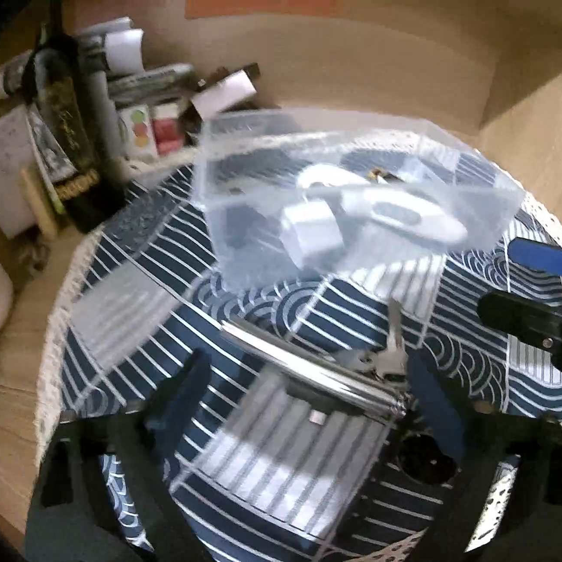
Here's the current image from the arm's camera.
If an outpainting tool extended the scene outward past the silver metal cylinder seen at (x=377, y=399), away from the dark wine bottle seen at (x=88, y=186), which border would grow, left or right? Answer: Right
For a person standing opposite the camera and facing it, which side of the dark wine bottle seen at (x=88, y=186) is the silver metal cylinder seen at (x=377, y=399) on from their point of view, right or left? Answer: Left
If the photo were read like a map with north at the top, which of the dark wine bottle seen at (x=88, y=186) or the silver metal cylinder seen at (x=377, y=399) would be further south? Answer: The silver metal cylinder
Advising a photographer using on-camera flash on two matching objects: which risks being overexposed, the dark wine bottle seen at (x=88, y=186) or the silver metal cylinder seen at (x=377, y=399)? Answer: The silver metal cylinder
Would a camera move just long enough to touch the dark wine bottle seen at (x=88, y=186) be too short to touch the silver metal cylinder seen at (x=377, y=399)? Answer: No
